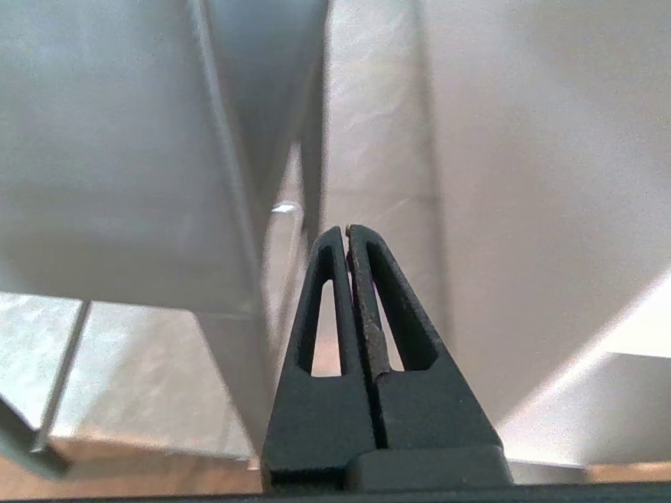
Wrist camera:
Query: In this picture, how far from the camera is the surface at <485, 133>? No need to be exact. Spell it out.
Result: Sixty-six centimetres.
Query: the surface at <108, 31> vs the surface at <365, 166>, which is further away
Result: The surface at <365, 166>.
Query: The surface at <604, 114> is further than the surface at <51, 119> by how much? No need to be exact. Spell it out.
Result: Twenty centimetres.
Query: Guess how far the surface at <378, 119> is from the lens. No need to be exact. Spell it out.
Result: One hundred twenty-five centimetres.
Query: What's the depth to the surface at <656, 197>? No need to be exact. Spell it out.
Result: Twenty-nine centimetres.
Query: Based on this photo, what's the distance between the surface at <108, 31> and the surface at <604, 114>? No need to be exact. Spell it out.
Result: Thirty-five centimetres.
Query: Based on this photo, what's the distance between the surface at <656, 197> and the surface at <51, 119>? No need to be exact. Spell it out.
Result: Thirty-three centimetres.
Query: What's the spatial distance between the surface at <378, 119> and the surface at <485, 133>? No need to be exact. Spell it out.
Result: Sixty-three centimetres.
